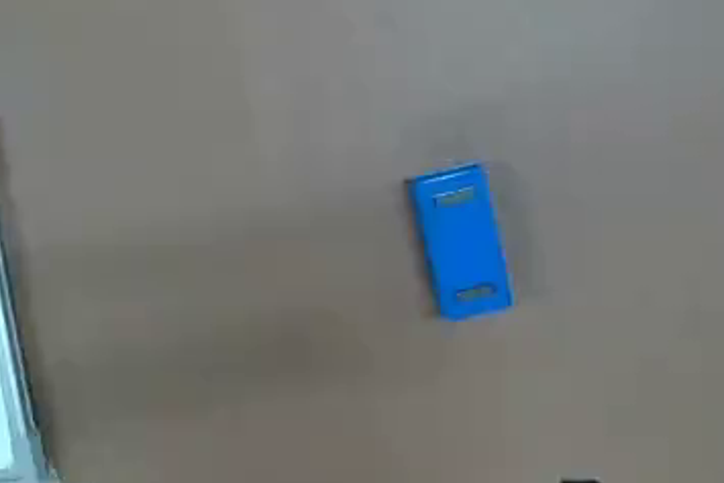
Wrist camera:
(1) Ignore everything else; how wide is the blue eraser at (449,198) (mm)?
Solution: 54 mm
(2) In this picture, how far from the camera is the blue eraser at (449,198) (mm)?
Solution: 567 mm
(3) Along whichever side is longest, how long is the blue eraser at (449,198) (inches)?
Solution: 4.2 in
